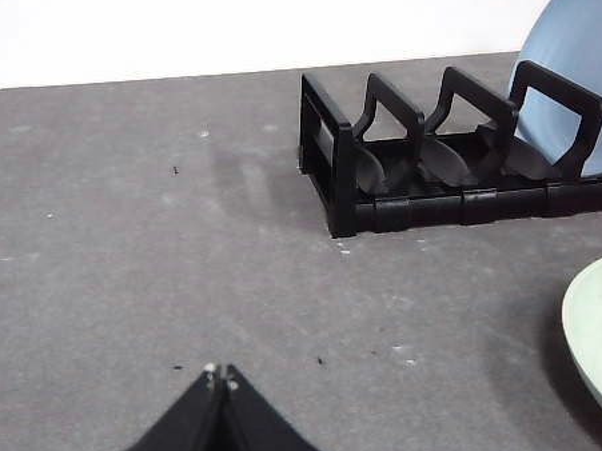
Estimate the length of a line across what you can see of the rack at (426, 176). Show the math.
Real size ≈ 20.6 cm
Opposite edges: (299, 157), (596, 139)
Apparent size = √((596 - 299)² + (157 - 139)²) = 298 px
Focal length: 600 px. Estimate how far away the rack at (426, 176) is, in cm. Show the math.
Distance from the camera = focal length · real size / apparent size = 600 · 20.6 / 298 = 41.5 cm
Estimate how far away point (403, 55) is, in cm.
77.3
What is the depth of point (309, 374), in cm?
29.9
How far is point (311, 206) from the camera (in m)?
0.446
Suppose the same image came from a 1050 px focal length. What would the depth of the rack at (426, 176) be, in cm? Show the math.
Distance from the camera = focal length · real size / apparent size = 1050 · 20.6 / 298 = 72.6 cm
